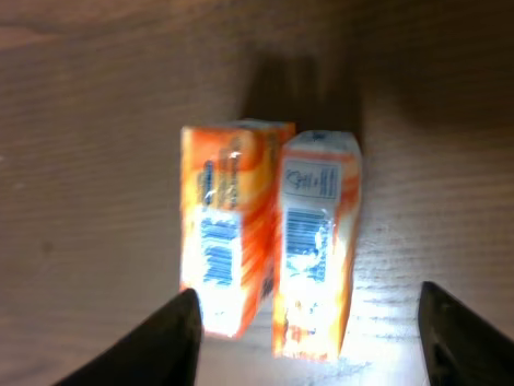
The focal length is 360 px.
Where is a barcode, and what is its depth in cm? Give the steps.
Position in the image: (310, 226)
Edges: (285, 242), (328, 247)
Size in pixels = sqrt((328 - 285)^2 + (247 - 242)^2) = 43 px
Physical size ≈ 1.4 cm
Distance from the camera = focal length * physical size / size in pixels = 360 * 1.4 / 43 = 11.7 cm
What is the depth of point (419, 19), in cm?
14.1
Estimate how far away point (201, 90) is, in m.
0.164
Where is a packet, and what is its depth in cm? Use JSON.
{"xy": [319, 190], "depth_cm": 10.8}
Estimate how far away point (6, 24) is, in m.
0.173
